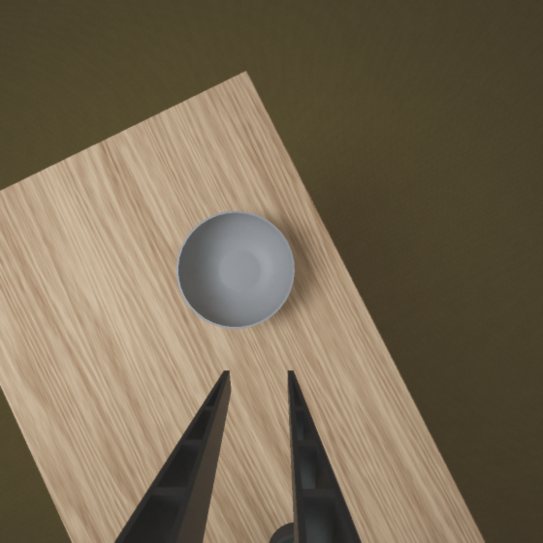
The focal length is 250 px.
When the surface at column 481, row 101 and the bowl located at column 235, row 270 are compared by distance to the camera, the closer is the bowl located at column 235, row 270.
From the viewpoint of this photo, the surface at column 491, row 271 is 1279 mm away.
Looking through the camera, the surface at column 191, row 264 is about 372 mm away.
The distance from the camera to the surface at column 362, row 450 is 388 mm.
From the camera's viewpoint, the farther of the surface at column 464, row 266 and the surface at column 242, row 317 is the surface at column 464, row 266.
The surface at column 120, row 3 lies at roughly 1330 mm from the camera.
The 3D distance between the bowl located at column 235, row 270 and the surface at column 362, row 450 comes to 342 mm.
